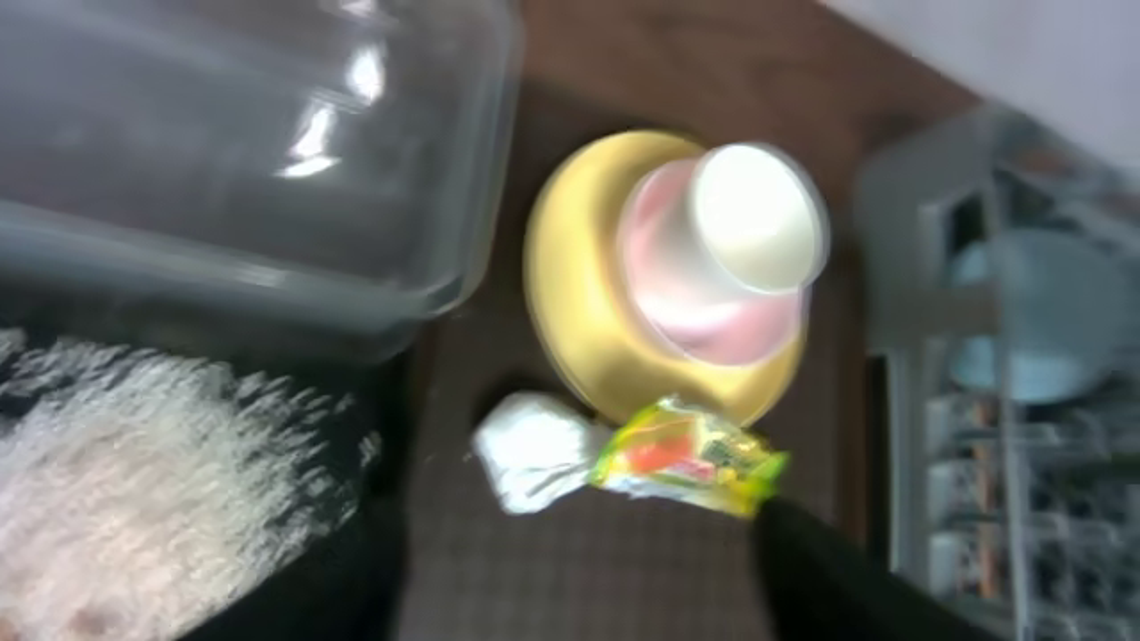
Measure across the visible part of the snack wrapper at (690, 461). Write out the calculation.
Physical span ≈ 4.7 cm
Edge pixels: (682, 499), (702, 410)
Span in the image = √((702 − 682)² + (499 − 410)²) = 91 px
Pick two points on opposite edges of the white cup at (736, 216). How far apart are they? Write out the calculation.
Physical span ≈ 7.5 cm
Edge pixels: (736, 145), (736, 300)
Span in the image = 300 − 145 = 155 px
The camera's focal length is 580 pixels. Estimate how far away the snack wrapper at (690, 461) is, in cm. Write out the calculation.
Distance = focal length × physical span ÷ span in the image = 580 × 4.7 ÷ 91 = 30.0 cm
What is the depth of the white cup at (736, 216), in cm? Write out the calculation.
Distance = focal length × physical span ÷ span in the image = 580 × 7.5 ÷ 155 = 28.1 cm
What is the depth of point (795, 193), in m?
0.292
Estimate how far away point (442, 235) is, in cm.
21.2
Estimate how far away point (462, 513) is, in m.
0.278
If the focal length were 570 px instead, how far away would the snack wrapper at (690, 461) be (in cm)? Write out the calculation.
Distance = focal length × physical span ÷ span in the image = 570 × 4.7 ÷ 91 = 29.4 cm
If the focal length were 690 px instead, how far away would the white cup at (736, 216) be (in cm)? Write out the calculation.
Distance = focal length × physical span ÷ span in the image = 690 × 7.5 ÷ 155 = 33.4 cm
